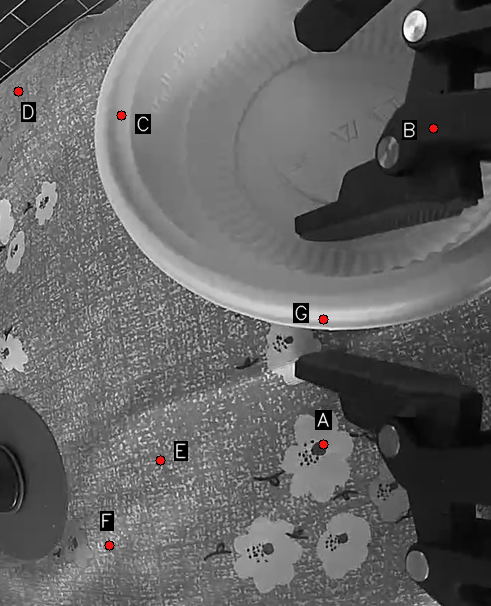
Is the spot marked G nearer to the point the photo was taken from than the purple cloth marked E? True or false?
True

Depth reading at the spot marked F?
About 141 mm

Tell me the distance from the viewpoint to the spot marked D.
About 199 mm

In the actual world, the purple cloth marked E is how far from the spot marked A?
About 57 mm

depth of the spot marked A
About 124 mm

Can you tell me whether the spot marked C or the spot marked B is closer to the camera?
The spot marked B

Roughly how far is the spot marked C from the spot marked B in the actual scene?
About 94 mm

